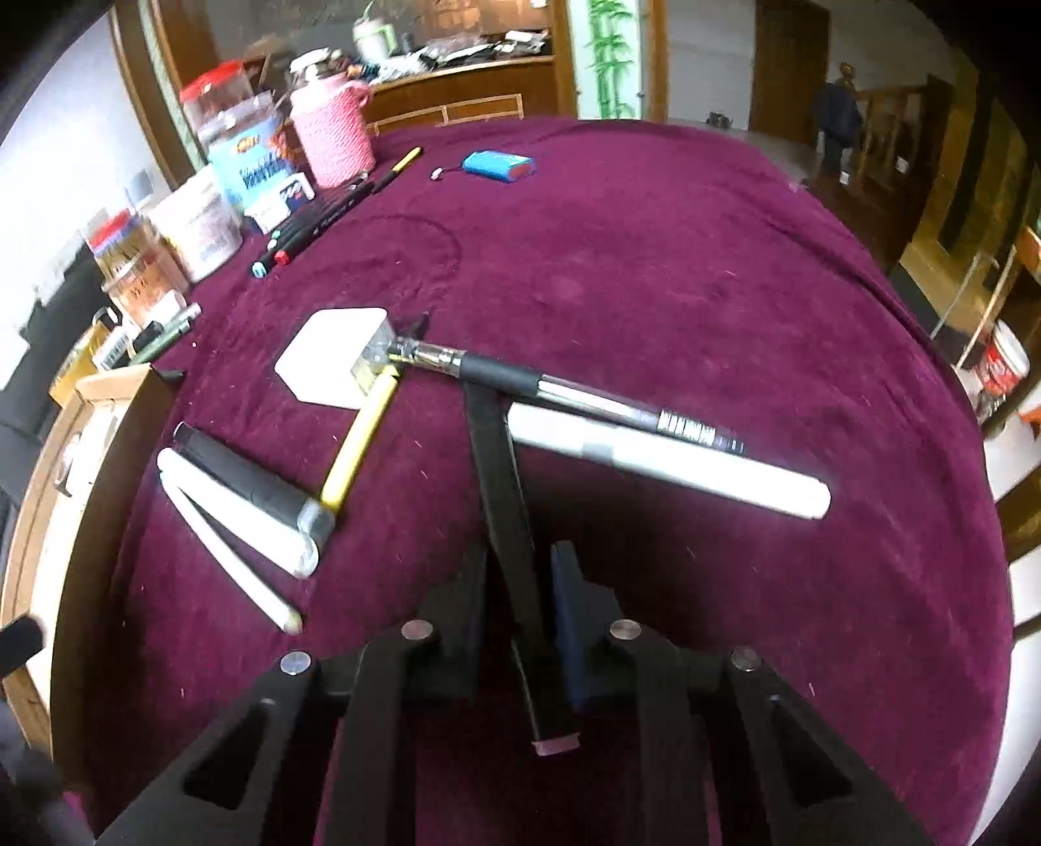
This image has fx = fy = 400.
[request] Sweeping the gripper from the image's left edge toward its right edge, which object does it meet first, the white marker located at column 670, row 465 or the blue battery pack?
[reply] the blue battery pack
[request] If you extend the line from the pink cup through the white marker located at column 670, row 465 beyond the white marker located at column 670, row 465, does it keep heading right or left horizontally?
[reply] right
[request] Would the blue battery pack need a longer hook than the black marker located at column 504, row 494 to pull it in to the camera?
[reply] yes
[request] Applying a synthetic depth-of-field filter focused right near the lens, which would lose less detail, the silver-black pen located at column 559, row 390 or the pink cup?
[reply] the silver-black pen
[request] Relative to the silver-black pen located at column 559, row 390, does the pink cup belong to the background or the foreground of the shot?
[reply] the background
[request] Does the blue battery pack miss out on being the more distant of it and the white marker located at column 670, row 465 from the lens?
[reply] no
